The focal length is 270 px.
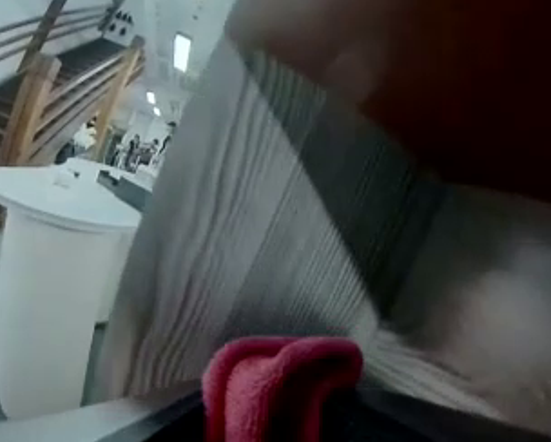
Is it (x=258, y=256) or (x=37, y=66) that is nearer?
(x=258, y=256)

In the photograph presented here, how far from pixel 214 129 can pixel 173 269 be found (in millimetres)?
51

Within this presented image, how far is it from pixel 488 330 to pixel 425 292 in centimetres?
3.7

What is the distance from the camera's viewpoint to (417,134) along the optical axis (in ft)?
0.335

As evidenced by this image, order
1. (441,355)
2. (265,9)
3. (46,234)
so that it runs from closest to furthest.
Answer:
(265,9) < (441,355) < (46,234)

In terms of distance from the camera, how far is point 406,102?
3.39 inches

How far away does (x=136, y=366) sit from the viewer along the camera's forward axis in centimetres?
9.6

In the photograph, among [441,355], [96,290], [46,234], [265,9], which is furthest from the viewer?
[96,290]

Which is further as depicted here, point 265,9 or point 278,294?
point 278,294

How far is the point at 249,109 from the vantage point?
0.092 meters

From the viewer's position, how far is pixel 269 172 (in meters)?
0.099

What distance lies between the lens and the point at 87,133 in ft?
9.302

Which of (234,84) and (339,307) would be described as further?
(339,307)

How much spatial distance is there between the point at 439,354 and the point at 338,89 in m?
0.121

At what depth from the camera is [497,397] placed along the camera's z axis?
0.077 metres

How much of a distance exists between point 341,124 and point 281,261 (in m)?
0.060

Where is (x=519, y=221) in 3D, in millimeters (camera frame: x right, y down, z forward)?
(105, -1, 96)

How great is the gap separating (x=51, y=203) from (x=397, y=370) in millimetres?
656

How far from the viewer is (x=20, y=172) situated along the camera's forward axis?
55.0 cm

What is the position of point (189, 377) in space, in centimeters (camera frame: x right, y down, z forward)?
(-3.8, 6.9, 10.6)

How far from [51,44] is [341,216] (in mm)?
4904

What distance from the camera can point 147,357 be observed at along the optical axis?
9.7 centimetres

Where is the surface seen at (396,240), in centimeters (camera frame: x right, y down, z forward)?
(6.0, 0.9, 12.9)
